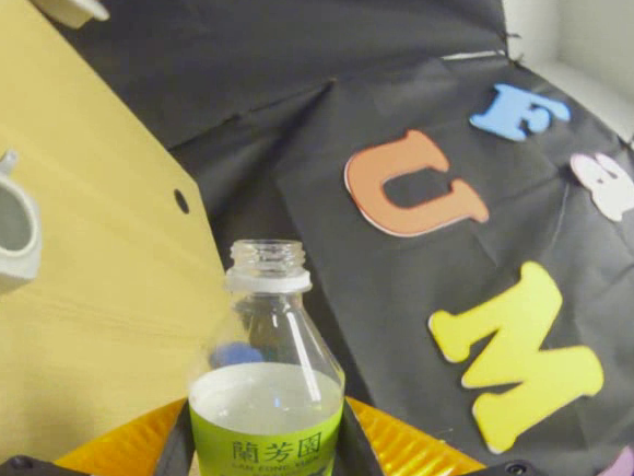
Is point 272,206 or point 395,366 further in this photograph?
point 272,206

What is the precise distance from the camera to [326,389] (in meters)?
0.111

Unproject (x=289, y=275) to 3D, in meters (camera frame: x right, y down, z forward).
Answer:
(-0.009, 0.015, 0.120)

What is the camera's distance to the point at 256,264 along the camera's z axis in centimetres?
12.0

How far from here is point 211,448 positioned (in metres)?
0.099

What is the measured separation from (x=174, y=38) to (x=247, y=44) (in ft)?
0.725

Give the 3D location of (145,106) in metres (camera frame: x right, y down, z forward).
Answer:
(-0.446, -0.408, 0.797)

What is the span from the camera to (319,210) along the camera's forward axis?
0.763 metres

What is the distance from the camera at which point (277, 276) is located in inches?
4.64

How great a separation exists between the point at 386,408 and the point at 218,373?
0.557 meters

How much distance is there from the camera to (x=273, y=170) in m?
0.833

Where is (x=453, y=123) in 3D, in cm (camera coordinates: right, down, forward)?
(39.7, -36.9, 90.1)

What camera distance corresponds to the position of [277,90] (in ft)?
2.934

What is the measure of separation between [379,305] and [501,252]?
1.010 feet

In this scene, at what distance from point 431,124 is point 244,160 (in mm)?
530

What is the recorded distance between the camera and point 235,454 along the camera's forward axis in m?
0.095

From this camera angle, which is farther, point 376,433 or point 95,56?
point 95,56

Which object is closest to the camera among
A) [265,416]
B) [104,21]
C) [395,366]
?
[265,416]

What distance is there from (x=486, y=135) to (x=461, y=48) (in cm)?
46.6

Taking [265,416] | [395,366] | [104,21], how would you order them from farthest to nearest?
[104,21] > [395,366] > [265,416]

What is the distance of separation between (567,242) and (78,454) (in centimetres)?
92.3

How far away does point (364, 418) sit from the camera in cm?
11.3

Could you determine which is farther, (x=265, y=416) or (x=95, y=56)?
(x=95, y=56)
